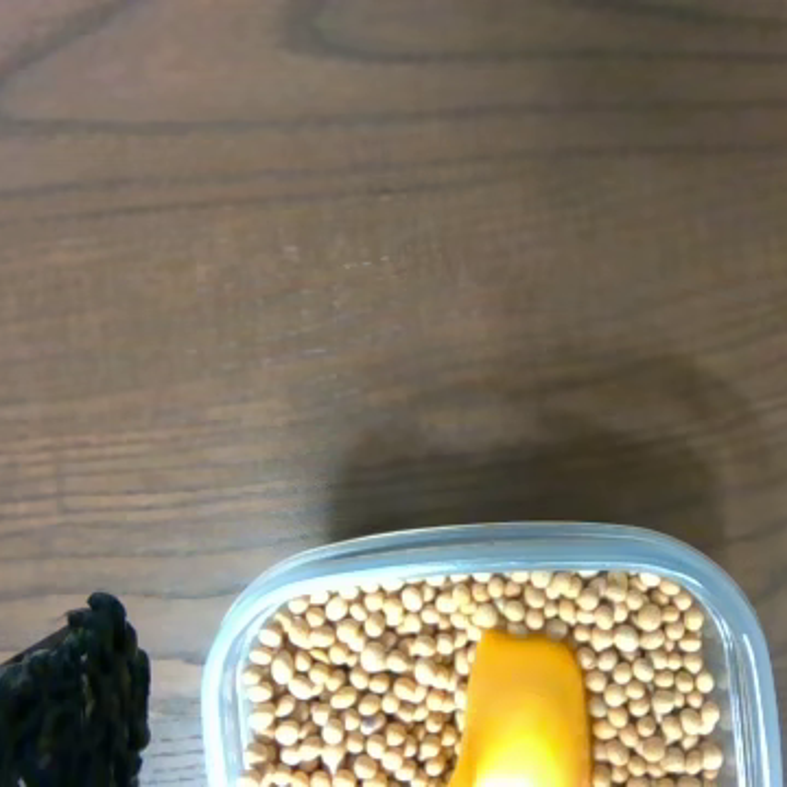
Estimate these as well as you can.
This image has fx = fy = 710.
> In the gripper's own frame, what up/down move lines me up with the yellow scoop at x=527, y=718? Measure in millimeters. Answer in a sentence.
You'd move 88 mm down.
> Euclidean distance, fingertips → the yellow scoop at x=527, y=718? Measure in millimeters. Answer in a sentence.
It measures 111 mm.
